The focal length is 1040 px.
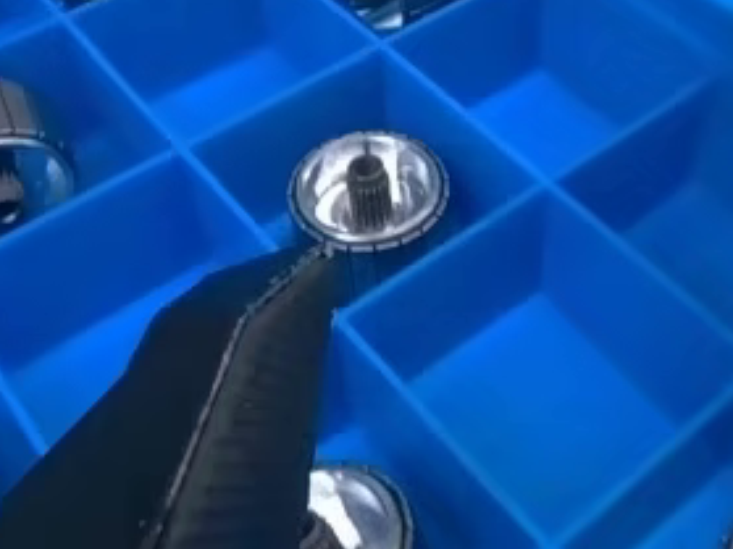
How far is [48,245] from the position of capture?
0.694 feet

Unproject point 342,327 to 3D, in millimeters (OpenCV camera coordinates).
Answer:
(-4, 9, 191)

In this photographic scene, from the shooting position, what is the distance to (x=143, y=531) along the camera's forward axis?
0.215 ft

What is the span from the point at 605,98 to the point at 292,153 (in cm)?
8.1

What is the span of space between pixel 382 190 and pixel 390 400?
52 millimetres

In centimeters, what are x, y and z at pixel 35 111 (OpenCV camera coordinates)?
(-7.3, -3.7, 23.7)

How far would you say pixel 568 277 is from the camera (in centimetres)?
21.5

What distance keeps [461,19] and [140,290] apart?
9.7 centimetres

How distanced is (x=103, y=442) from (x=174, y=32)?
0.208 m

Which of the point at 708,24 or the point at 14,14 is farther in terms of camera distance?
the point at 14,14

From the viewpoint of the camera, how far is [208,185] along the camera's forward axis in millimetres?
214

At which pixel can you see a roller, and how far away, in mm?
(366, 193), 218 mm

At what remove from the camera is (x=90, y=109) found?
9.97 inches

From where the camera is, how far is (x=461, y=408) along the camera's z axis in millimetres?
210

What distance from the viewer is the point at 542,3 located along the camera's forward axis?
25.8cm

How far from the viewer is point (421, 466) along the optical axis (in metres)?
0.188

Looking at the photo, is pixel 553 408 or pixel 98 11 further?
pixel 98 11
